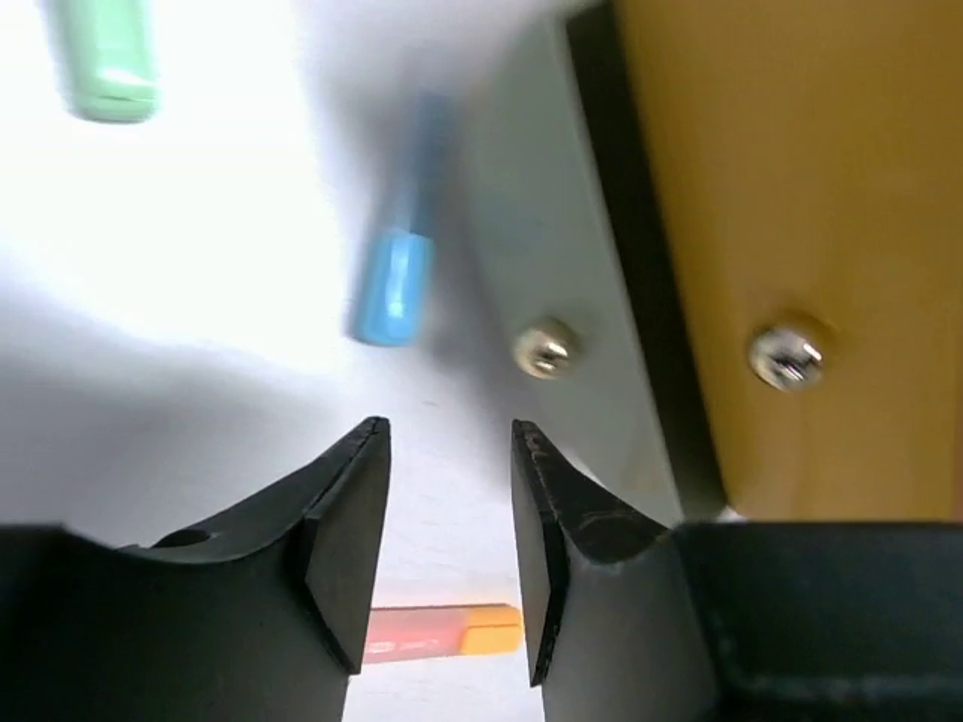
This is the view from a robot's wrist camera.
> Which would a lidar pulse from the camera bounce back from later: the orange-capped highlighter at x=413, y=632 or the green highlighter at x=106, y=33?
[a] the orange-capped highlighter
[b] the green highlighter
a
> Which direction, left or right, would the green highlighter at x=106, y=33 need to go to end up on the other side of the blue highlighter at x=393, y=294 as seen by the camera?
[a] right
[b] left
a
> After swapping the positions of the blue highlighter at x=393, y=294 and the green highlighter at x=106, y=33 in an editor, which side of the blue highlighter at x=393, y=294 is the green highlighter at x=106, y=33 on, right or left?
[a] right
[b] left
a
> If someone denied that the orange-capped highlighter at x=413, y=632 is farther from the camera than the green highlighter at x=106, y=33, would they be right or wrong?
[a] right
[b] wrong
b
